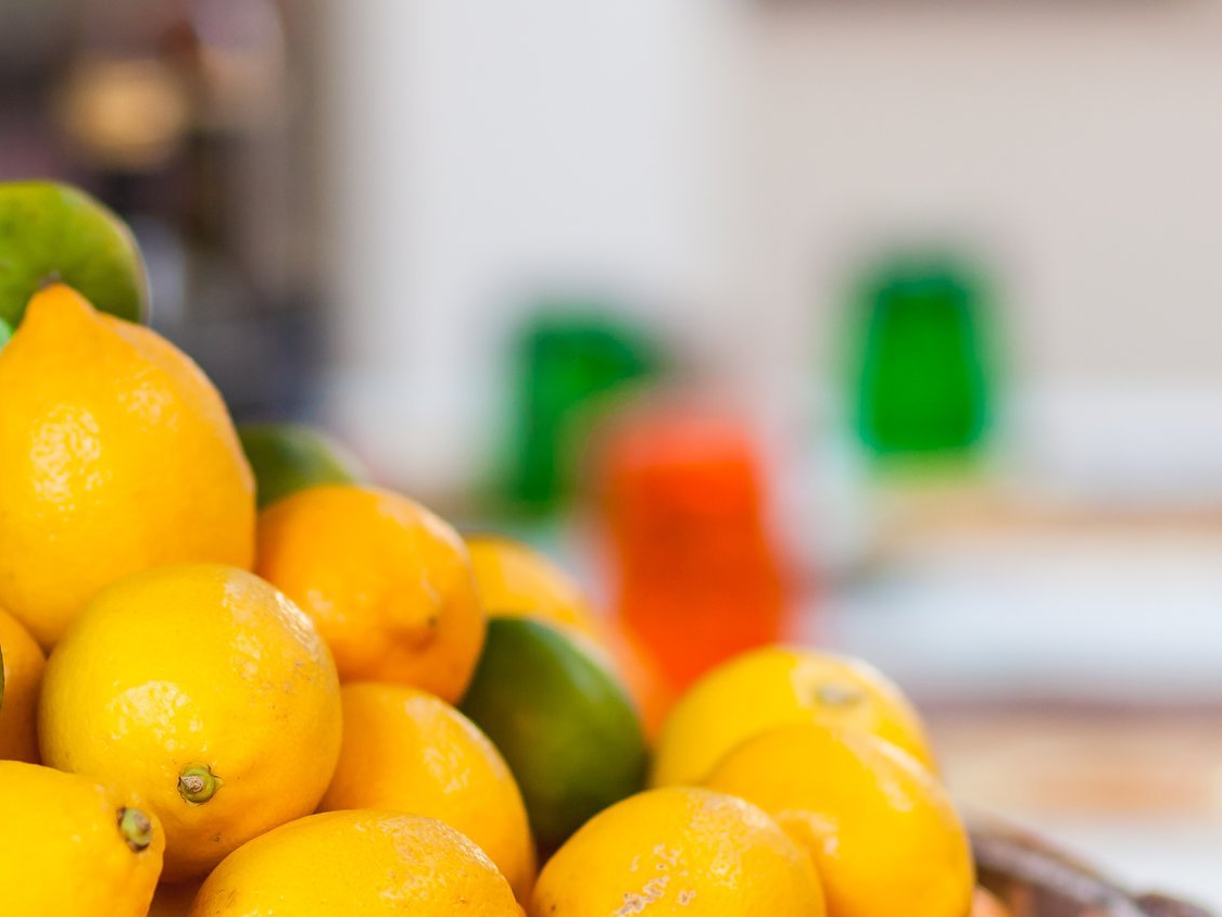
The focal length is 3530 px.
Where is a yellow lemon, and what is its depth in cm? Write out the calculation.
Pixel: (88, 465)
Endpoints: (0, 603), (167, 344)
Span in the image = √((167 - 0)² + (603 - 344)²) = 308 px
Real span ≈ 6.9 cm
Distance = focal length · real span / span in the image = 3530 · 6.9 / 308 = 79.1 cm
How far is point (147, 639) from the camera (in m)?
0.743
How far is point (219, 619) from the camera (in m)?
0.748
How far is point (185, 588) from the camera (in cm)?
75.3
